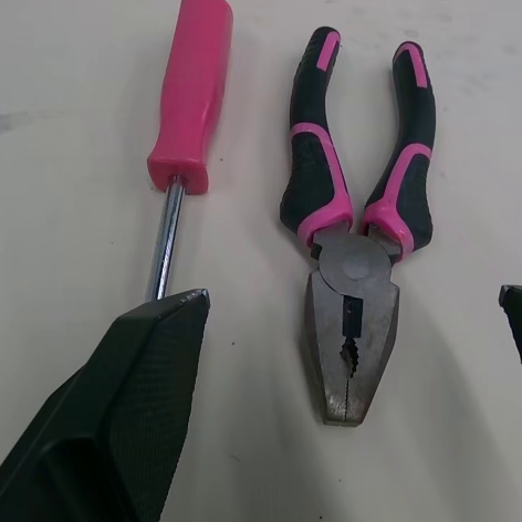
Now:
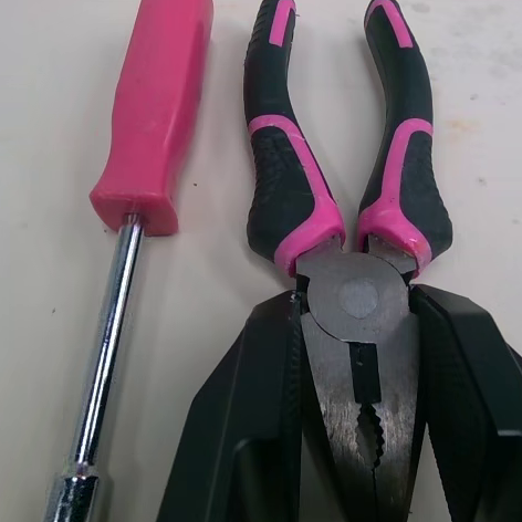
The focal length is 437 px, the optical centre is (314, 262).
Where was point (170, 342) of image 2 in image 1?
[202, 270]
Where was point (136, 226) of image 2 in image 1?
[180, 184]
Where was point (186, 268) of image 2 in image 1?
[214, 219]
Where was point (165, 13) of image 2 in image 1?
[201, 22]
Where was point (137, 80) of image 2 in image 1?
[180, 74]
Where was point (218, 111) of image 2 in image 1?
[239, 102]
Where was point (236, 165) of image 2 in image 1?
[253, 145]
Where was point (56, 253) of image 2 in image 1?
[116, 203]
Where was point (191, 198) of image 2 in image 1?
[218, 168]
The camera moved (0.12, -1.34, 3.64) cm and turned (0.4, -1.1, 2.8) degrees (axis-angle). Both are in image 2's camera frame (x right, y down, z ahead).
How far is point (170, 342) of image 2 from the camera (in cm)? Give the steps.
In image 1: (202, 270)
Lens distortion: small
With the camera's turn undone = (202, 270) rotated by (-0.4, 1.1, -2.8) degrees = (211, 278)
Disparity in y = 278 - 342 = -64 px
Pixels from centre = 278 - 262 = 16 px
Depth = (focal length * move down - pixels from centre * move ahead) / disparity = (437 * (-1.34) - 16 * 3.64) / (-64) = (-585.58 - 58.24) / (-64) = -643.82 / (-64) = 10.1 cm
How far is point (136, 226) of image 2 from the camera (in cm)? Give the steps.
In image 1: (180, 184)
Lens distortion: small
With the camera's turn undone = (180, 184) rotated by (-0.4, 1.1, -2.8) degrees = (186, 194)
Disparity in x = 186 - 136 = 50 px
Pixels from centre = 186 - 314 = -128 px
Depth = (focal length * move right - pixels from centre * move ahead) / disparity = (437 * 0.12 - (-128) * 3.64) / 50 = (52.44 - (-465.92)) / 50 = 518.36 / 50 = 10.4 cm
